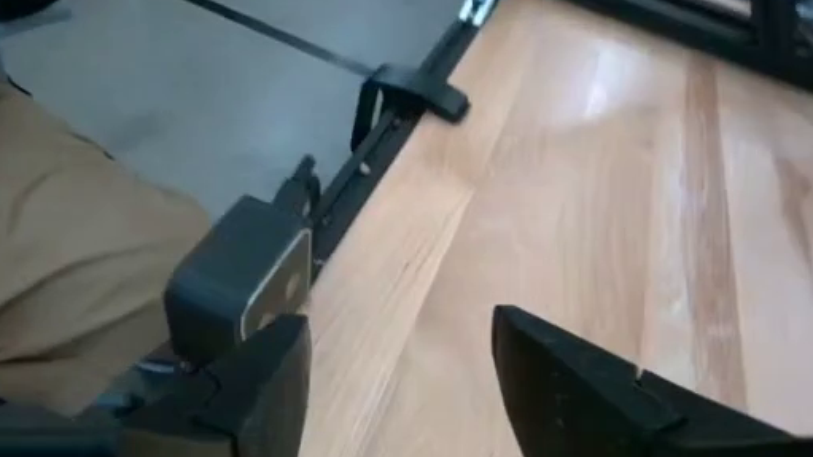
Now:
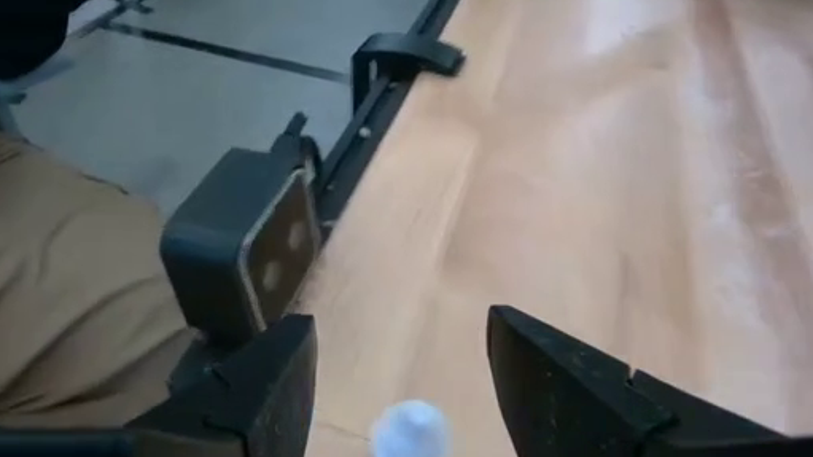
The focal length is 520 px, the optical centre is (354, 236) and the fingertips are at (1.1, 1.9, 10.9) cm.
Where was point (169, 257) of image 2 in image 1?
[173, 302]
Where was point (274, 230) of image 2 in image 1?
[275, 288]
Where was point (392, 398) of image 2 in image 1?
out of view
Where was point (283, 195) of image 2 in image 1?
[291, 256]
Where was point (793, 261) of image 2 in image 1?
[728, 364]
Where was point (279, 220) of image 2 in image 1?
[280, 278]
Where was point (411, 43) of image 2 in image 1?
[420, 82]
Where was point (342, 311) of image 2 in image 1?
[321, 355]
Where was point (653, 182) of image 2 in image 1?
[622, 265]
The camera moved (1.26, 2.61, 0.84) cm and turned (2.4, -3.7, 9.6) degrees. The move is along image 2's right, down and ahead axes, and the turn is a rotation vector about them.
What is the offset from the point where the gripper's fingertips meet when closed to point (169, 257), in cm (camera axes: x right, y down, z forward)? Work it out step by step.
Match in image 1: (173, 302)
Lens distortion: small
Corrected for the turn = (173, 302) rotated by (-2.4, 3.7, -9.6) degrees = (224, 349)
Disparity in y = 349 - 257 = 92 px
Pixels from centre = 349 - 236 = 113 px
Depth = (focal length · move down - pixels from centre · move ahead) / disparity = (520 · 2.61 - 113 · 0.84) / 92 = (1357.2 - 94.92) / 92 = 1262.28 / 92 = 13.7 cm
Right of the camera = (x - centre x) · depth / focal length = (169 - 354) · 13.7 / 520 = -4.9 cm
Down from the camera = (y - centre y) · depth / focal length = (257 - 236) · 13.7 / 520 = 0.6 cm
From the fingertips = (right, down, depth) - fingertips = (-4.9, 0.6, 13.7) - (1.1, 1.9, 10.9) = (-6.0, -1.3, 2.8) cm
Between the fingers? no
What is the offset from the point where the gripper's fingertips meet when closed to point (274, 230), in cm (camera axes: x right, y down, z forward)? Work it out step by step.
Match in image 1: (275, 288)
Lens distortion: small
Corrected for the turn = (275, 288) rotated by (-2.4, 3.7, -9.6) degrees = (320, 319)
Disparity in y = 319 - 230 = 89 px
Pixels from centre = 319 - 236 = 83 px
Depth = (focal length · move down - pixels from centre · move ahead) / disparity = (520 · 2.61 - 83 · 0.84) / 89 = (1357.2 - 69.72) / 89 = 1287.48 / 89 = 14.5 cm
Right of the camera = (x - centre x) · depth / focal length = (274 - 354) · 14.5 / 520 = -2.2 cm
Down from the camera = (y - centre y) · depth / focal length = (230 - 236) · 14.5 / 520 = -0.2 cm
From the fingertips = (right, down, depth) - fingertips = (-2.2, -0.2, 14.5) - (1.1, 1.9, 10.9) = (-3.3, -2.1, 3.6) cm
Between the fingers? no
